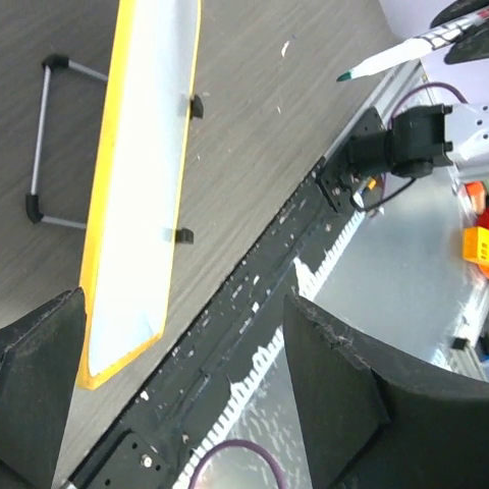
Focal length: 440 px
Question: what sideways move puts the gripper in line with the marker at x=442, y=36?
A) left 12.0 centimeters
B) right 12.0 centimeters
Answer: B) right 12.0 centimeters

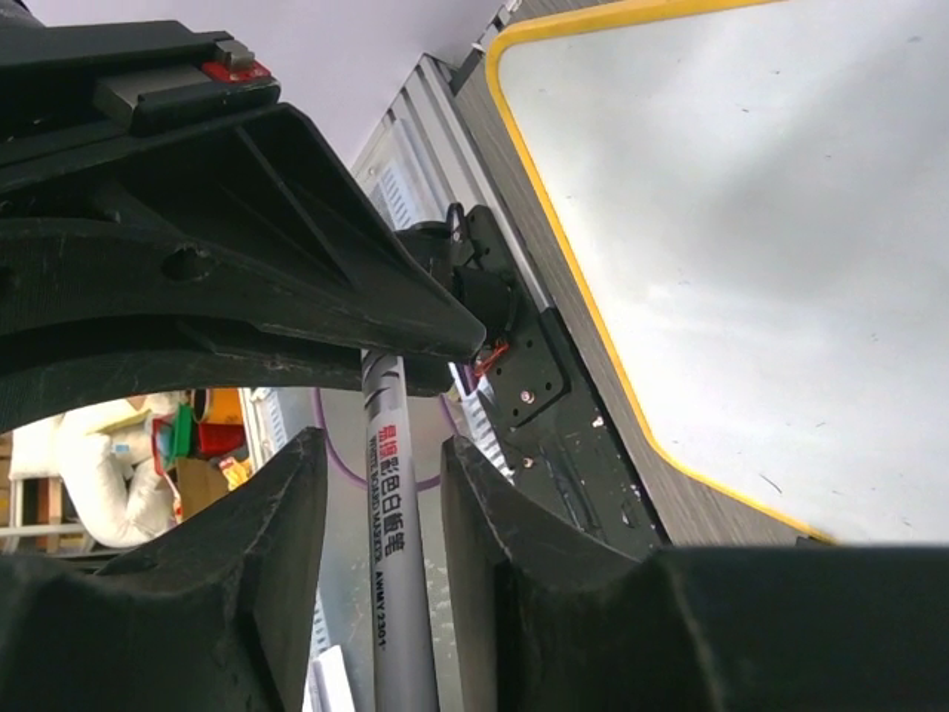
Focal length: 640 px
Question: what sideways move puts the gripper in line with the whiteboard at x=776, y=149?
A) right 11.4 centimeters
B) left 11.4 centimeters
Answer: A) right 11.4 centimeters

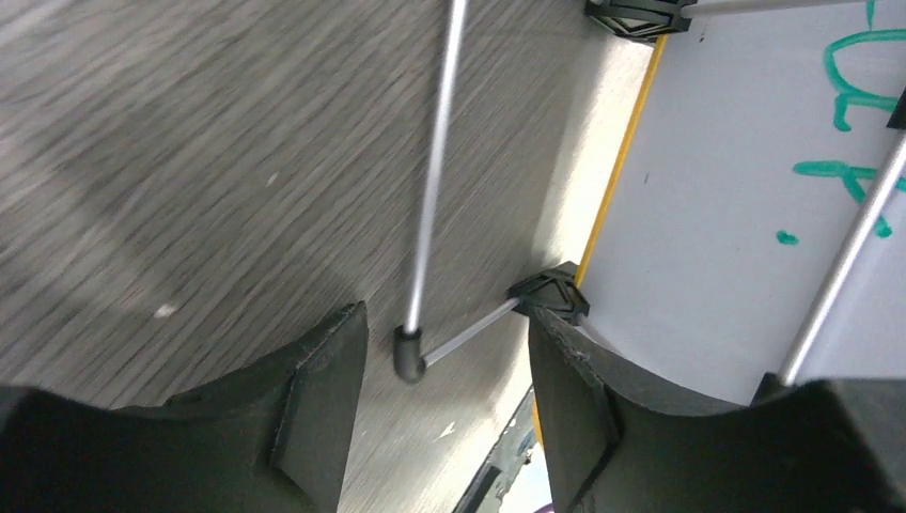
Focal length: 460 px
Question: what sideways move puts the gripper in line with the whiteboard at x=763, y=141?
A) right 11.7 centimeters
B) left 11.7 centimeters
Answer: A) right 11.7 centimeters

